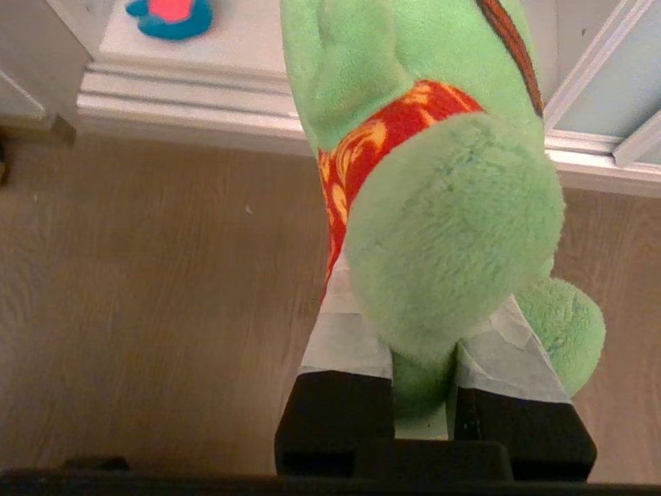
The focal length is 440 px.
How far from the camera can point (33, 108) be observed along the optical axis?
0.743m

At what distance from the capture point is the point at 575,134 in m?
0.682

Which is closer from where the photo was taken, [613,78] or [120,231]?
[613,78]

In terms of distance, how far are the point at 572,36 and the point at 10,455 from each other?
1054mm

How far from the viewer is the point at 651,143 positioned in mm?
608

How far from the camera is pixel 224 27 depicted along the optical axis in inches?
30.18

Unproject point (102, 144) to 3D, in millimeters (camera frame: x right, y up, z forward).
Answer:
(-395, 181, 811)

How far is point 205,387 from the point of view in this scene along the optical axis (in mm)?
692

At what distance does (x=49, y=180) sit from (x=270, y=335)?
1.532ft

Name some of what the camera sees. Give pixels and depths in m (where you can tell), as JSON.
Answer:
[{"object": "green frog", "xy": [436, 207]}, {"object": "sliding wardrobe door", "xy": [656, 63], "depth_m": 0.516}]

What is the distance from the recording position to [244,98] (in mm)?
741

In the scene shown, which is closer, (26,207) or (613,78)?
(613,78)

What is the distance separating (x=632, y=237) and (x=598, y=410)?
30.2cm

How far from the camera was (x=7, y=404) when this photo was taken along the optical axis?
69.9 cm

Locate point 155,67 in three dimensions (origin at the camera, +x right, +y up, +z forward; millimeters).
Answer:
(-287, 299, 760)

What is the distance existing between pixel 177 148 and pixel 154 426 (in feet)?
1.493

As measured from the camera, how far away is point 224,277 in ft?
2.417
